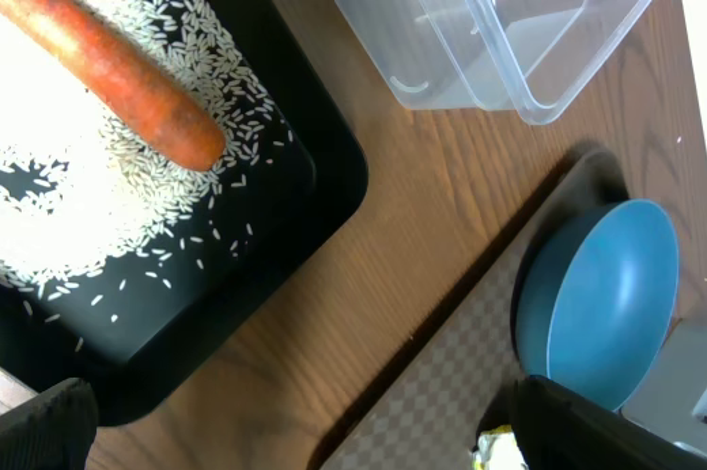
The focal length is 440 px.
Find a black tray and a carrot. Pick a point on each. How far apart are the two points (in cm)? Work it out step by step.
Black tray: pixel (136, 364), depth: about 23.1 cm
Carrot: pixel (98, 55), depth: about 17.9 cm
Offset in the image plane: about 14.1 cm
Depth offset = 23.1 - 17.9 = 5.2 cm
Straight-line distance = sqrt(offset in the image plane^2 + depth offset^2) = sqrt(14.1^2 + 5.2^2) = 15.0 cm
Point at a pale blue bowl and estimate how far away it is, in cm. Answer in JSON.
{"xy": [598, 287], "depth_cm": 43.1}
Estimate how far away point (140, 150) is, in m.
0.216
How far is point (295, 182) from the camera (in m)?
0.261
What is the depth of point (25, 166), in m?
0.194
